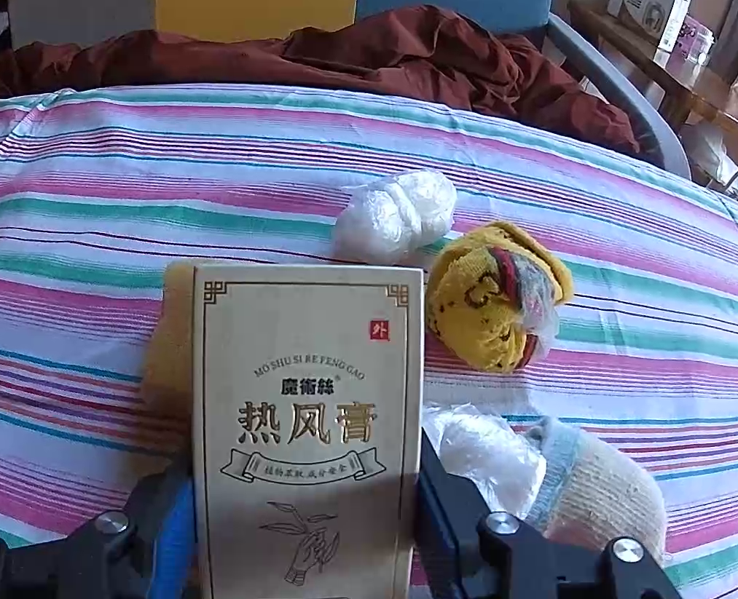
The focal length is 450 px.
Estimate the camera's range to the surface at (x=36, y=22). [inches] ~24.2 inches
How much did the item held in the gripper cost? Can't tell from the photo.
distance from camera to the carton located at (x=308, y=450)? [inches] ~3.6 inches
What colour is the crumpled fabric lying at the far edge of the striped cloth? The crumpled fabric is reddish brown.
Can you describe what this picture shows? A gripper holds an upright box with Chinese writing over a striped cloth, with bundled fabric items and clear plastic lying around it.
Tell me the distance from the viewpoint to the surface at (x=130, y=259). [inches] ~7.9 inches
